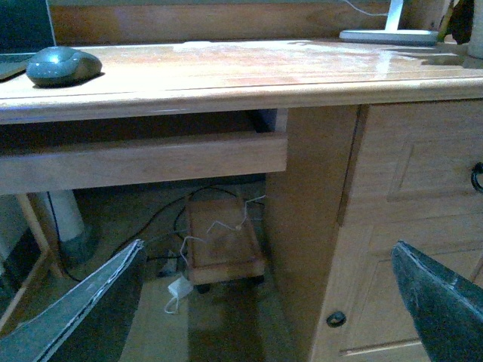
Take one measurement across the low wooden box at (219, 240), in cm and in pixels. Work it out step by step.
True size ≈ 23.8 cm
Edges: (188, 243), (256, 238)
Apparent size = √((256 - 188)² + (243 - 238)²) = 68 px
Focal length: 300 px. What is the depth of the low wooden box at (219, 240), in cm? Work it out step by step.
Depth = focal length · true size / apparent size = 300 · 23.8 / 68 = 105.0 cm
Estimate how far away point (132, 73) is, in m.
0.391
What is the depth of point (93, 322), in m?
0.071
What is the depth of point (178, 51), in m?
0.562
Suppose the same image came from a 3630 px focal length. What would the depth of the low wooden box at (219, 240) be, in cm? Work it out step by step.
Depth = focal length · true size / apparent size = 3630 · 23.8 / 68 = 1270.5 cm
